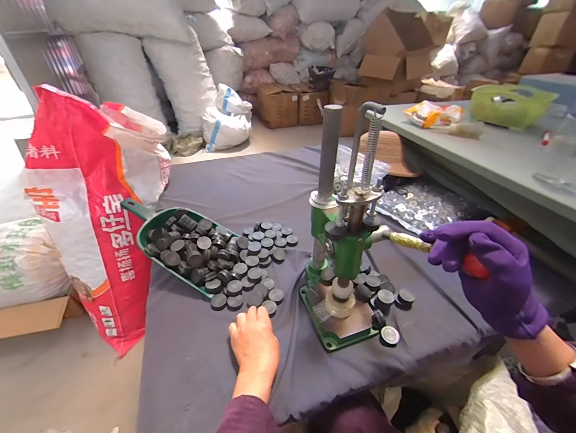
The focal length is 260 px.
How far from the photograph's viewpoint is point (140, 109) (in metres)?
2.437

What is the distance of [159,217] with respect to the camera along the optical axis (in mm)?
641

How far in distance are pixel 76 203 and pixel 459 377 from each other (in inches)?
47.16

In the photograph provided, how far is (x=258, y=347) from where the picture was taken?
0.422m

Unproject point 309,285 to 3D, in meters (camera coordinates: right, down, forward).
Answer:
(0.047, 0.152, 0.567)

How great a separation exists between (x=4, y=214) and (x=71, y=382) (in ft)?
4.255

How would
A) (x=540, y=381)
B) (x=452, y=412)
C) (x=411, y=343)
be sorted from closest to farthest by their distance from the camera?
(x=540, y=381)
(x=411, y=343)
(x=452, y=412)

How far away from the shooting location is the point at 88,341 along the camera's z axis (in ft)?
3.242

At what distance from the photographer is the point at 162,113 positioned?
2.474 metres

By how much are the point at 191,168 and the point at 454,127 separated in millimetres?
958

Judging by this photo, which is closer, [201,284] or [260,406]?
[260,406]

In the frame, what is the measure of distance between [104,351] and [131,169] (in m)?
0.698

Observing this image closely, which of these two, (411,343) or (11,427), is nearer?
(411,343)

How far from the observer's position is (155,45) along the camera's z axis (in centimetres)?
227.2

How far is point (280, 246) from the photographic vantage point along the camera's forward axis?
688 millimetres

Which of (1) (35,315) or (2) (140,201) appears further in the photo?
(1) (35,315)

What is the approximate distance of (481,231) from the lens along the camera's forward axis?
275 mm

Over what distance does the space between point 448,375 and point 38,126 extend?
1.280 meters

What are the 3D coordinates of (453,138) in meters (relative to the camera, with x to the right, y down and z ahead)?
(0.536, -0.253, 0.829)

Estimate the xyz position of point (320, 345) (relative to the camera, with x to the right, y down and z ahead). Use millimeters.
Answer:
(61, 239, 476)

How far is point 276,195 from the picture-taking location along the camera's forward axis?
962mm

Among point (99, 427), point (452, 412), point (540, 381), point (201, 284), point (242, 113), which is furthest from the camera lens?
point (242, 113)

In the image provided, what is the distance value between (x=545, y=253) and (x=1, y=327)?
174.1cm
